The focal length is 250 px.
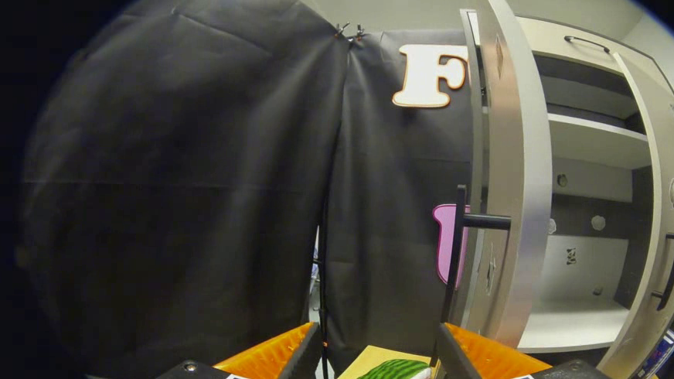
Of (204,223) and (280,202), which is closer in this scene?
(204,223)

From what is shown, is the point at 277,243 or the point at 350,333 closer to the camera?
the point at 277,243

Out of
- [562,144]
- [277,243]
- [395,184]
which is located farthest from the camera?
[395,184]

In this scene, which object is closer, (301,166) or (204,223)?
(204,223)

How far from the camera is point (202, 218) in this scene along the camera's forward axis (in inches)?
16.91

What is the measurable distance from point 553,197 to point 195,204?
80.9cm

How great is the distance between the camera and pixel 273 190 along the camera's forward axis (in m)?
0.586

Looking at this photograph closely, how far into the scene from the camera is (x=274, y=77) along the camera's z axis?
0.568 meters

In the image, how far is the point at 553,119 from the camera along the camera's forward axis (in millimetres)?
282

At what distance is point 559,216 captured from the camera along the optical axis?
0.428m

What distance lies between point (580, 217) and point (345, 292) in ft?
2.464

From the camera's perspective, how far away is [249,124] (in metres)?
0.521

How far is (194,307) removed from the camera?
1.242ft

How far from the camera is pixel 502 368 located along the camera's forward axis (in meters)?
0.059

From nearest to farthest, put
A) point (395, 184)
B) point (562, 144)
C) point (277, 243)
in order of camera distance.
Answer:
point (562, 144) < point (277, 243) < point (395, 184)

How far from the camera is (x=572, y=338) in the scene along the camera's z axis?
0.661ft

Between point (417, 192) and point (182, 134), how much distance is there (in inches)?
23.85

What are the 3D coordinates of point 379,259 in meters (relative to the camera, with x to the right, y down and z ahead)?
(0.122, 0.235, 0.697)

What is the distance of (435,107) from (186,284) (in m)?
0.810

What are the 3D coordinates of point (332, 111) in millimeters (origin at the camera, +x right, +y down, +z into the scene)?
(-22, -291, 782)

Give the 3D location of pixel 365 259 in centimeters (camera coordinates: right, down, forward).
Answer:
(8.4, 24.0, 71.7)

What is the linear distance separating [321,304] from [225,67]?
837 millimetres

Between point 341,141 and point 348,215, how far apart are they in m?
0.279
